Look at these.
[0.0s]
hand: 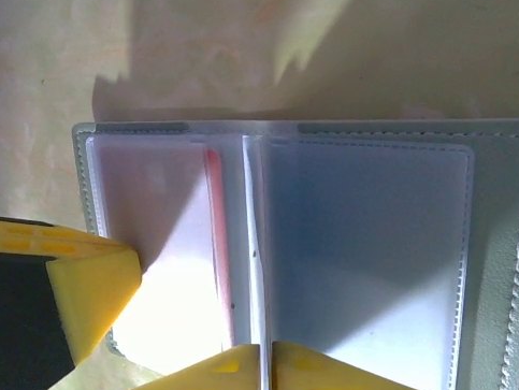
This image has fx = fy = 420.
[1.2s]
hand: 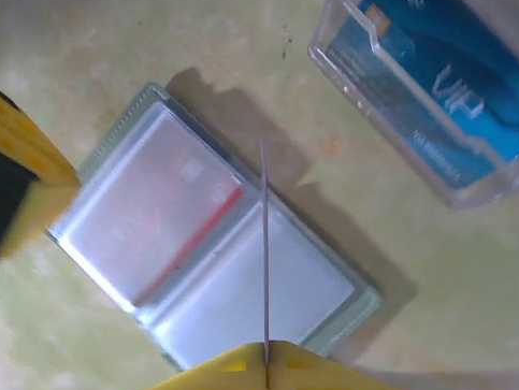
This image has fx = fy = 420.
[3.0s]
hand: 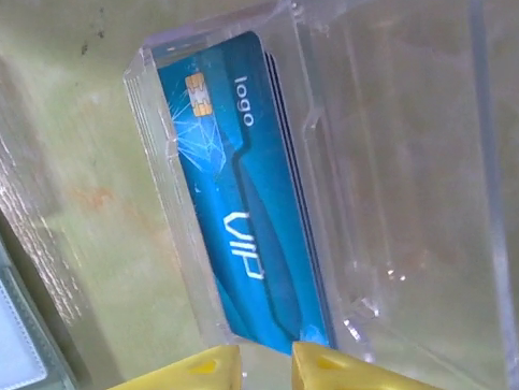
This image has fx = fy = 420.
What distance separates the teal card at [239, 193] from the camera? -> 11.2cm
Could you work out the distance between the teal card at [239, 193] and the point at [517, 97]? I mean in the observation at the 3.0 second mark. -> 10.5cm
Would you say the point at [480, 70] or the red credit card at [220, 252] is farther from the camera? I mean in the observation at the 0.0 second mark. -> the red credit card at [220, 252]
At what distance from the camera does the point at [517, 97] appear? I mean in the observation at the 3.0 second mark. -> 14.4cm
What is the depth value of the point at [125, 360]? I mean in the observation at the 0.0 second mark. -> 19.9cm
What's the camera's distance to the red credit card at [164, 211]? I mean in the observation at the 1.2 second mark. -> 20.9cm
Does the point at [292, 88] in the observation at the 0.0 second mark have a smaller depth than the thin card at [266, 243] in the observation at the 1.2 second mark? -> yes
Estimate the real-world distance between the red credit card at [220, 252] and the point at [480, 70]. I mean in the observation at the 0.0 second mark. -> 8.9cm
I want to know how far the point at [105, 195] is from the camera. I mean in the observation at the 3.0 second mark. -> 14.7cm
